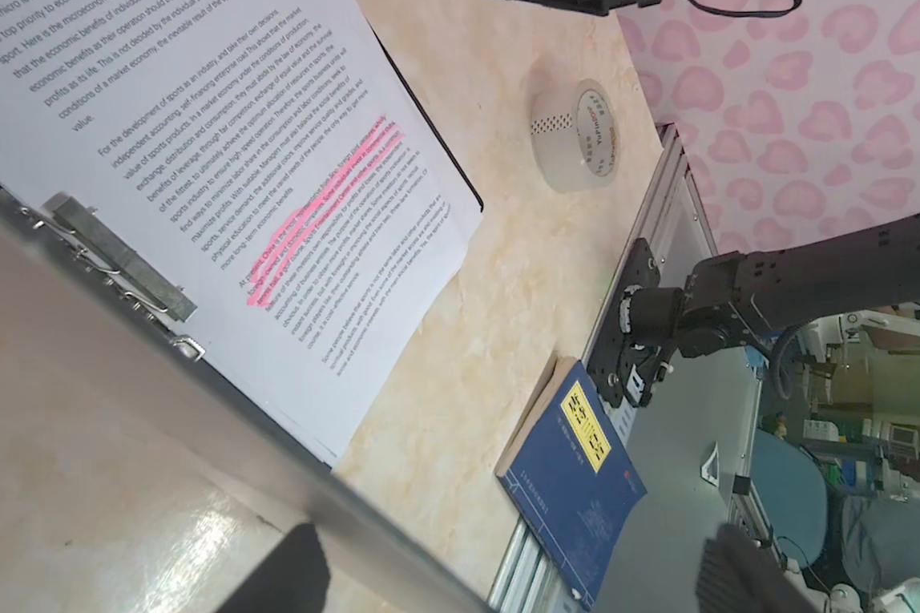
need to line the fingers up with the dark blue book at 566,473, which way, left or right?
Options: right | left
right
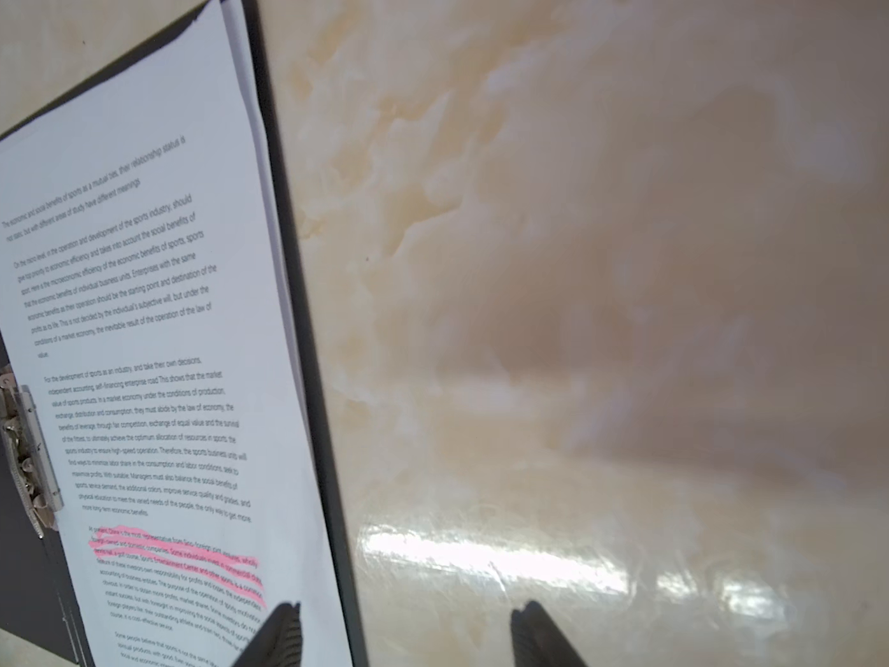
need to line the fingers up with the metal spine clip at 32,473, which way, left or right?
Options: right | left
left
